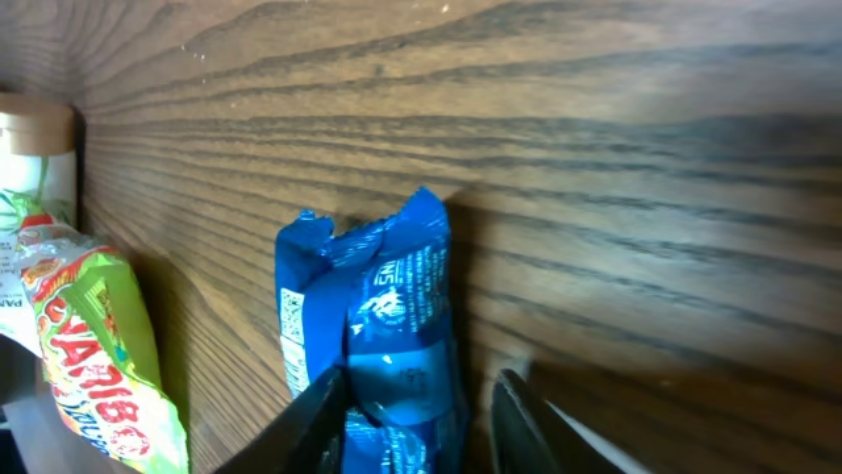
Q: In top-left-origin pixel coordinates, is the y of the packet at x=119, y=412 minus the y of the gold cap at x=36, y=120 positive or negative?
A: Positive
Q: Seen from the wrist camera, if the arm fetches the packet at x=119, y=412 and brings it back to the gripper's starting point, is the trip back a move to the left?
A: No
